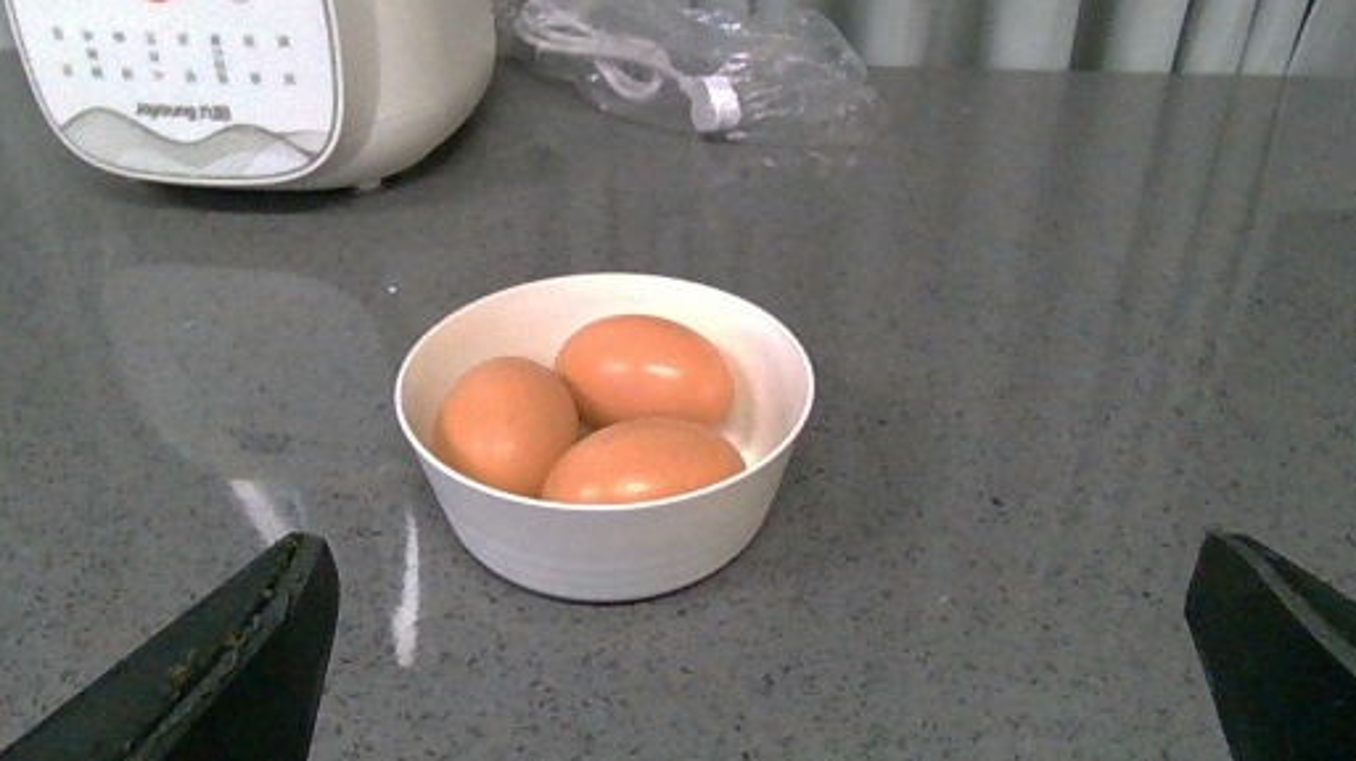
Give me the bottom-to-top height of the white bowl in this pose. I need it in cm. 4.6
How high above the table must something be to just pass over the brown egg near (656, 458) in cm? 4.4
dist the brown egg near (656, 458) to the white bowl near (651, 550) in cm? 2.4
